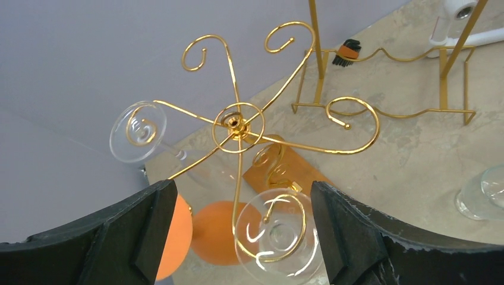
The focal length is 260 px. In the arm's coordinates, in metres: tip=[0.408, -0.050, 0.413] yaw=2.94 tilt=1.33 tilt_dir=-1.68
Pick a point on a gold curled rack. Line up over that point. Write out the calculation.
Gold curled rack: at (230, 120)
Spot straight below the gripper: (270, 208)
Error right in the picture ≈ -0.040 m
Error up in the picture ≈ 0.089 m
Picture right, in the arm's axes = (cos(yaw), sin(yaw)) = (cos(2.94), sin(2.94)) = (-0.980, 0.200)
Picture up, in the arm's axes = (-sin(yaw), cos(yaw)) = (-0.200, -0.980)
Move = error right · picture right + error up · picture up = -0.040 · (-0.980, 0.200) + 0.089 · (-0.200, -0.980) = (0.021, -0.095) m
Goal = tip + move = (0.408, -0.050) + (0.021, -0.095) = (0.429, -0.145) m
Distance to move = √(0.021² + (-0.095)²) = 0.097 m
Lined up to begin with (within 0.02 m)? 0.097 ≥ 0.02, so no
